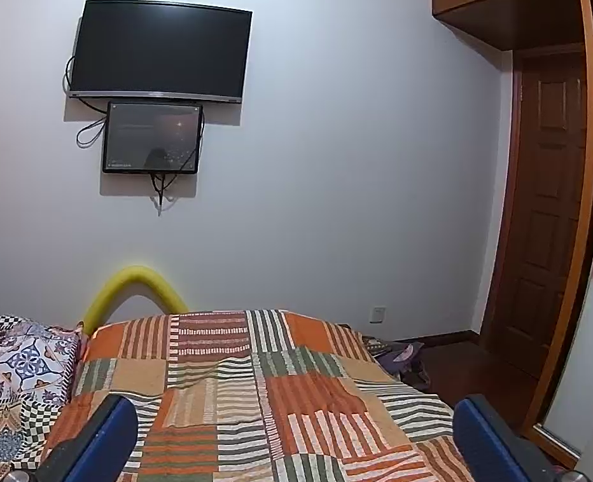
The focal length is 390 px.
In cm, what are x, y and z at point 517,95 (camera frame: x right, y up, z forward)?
(142.0, 99.3, 213.4)

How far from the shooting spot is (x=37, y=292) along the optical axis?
4.687ft

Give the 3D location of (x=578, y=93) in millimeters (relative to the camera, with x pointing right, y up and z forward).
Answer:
(1596, 908, 1706)

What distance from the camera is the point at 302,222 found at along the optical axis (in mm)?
1864

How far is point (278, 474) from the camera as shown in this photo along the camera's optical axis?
0.446 meters

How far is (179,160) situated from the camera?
1.525 m

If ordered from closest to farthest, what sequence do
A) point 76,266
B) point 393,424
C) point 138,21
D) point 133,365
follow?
1. point 393,424
2. point 133,365
3. point 138,21
4. point 76,266

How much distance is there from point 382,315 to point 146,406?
1.704m

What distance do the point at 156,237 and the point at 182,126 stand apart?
0.484 meters

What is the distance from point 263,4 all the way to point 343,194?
102.2 centimetres

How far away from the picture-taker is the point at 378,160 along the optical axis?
1.968m

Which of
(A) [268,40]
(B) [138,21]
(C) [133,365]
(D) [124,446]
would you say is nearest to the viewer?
(D) [124,446]

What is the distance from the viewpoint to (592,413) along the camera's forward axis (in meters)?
1.083

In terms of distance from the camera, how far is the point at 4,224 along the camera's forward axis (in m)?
1.326

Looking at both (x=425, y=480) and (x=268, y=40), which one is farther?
(x=268, y=40)

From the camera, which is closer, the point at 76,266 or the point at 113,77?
the point at 113,77

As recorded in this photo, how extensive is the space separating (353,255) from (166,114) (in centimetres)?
114.6

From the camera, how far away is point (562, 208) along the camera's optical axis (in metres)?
1.850

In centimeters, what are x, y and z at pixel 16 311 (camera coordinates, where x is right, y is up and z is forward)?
(-124.2, -27.2, 139.2)

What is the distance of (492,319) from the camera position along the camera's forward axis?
232.5 cm

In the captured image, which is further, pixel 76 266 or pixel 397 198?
pixel 397 198

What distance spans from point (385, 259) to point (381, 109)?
80.7cm

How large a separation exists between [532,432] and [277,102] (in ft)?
6.065
